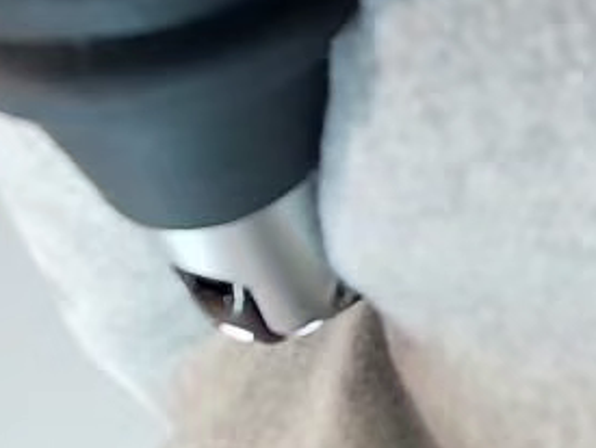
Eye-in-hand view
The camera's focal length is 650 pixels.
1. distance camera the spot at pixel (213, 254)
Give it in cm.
About 9.1 centimetres
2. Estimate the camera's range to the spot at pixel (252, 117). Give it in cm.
About 7.5 centimetres
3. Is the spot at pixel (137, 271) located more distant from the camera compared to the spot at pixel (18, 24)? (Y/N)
Y
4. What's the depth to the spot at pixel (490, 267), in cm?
About 7.3 centimetres
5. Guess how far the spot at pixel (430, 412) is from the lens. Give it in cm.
About 8.6 centimetres
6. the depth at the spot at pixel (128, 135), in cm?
About 7.5 centimetres
